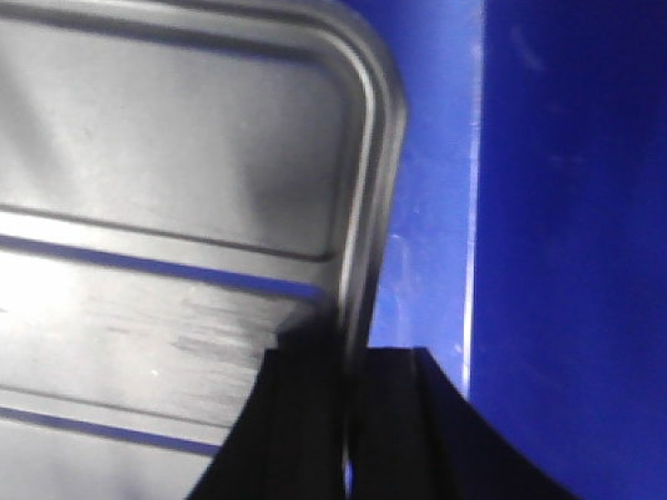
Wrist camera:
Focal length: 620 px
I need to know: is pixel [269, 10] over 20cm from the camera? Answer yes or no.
no
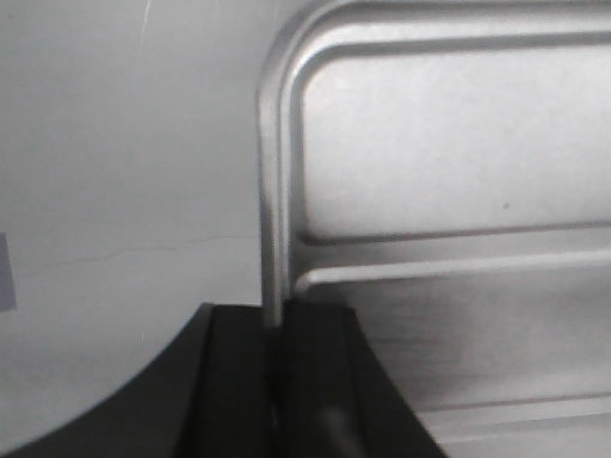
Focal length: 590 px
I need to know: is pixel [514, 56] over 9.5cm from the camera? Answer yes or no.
yes
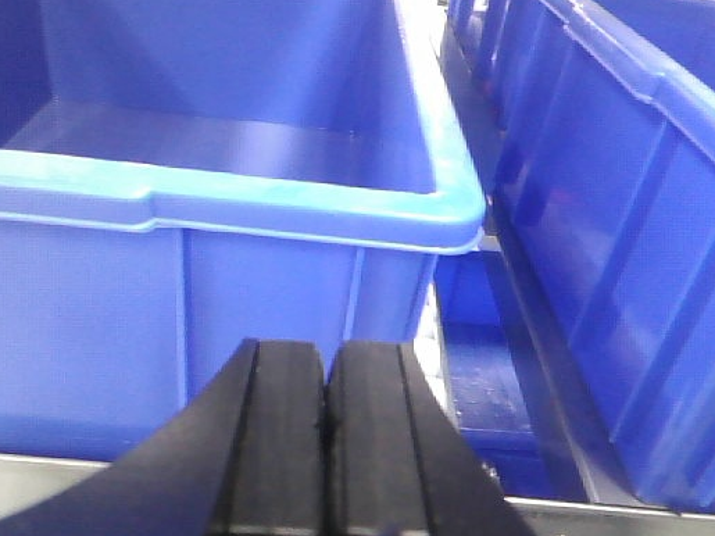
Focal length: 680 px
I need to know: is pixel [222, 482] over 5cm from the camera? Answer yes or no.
yes
